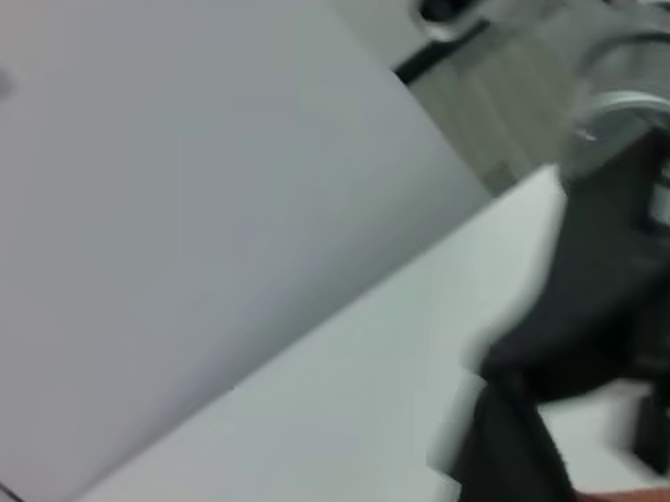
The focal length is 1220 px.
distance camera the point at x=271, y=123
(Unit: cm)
Somewhere near 81.5 cm.
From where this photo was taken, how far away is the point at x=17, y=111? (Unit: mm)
Around 773 mm.
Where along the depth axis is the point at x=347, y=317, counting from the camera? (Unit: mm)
Maybe 862 mm.
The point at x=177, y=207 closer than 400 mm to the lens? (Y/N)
N
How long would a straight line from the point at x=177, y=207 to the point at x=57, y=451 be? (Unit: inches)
approx 8.4 in
